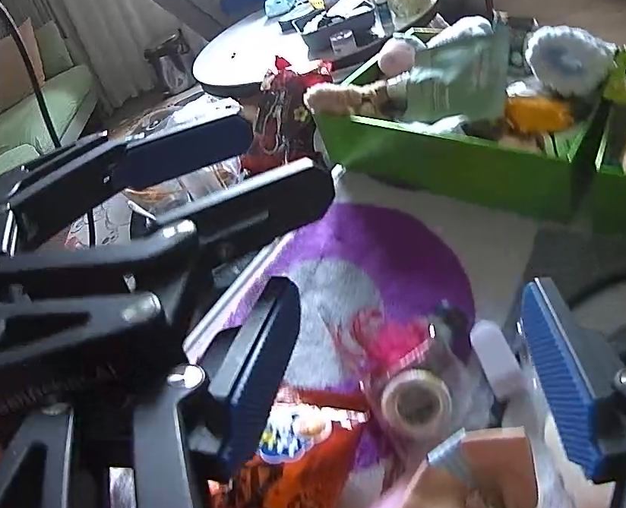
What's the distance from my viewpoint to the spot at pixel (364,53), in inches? 38.5 in
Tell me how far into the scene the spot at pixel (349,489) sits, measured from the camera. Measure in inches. 10.8 in
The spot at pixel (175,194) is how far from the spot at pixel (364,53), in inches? 20.8 in
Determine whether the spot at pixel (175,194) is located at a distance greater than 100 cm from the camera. No
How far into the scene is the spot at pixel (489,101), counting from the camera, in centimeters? 37.1 cm
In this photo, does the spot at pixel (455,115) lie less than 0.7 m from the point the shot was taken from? Yes
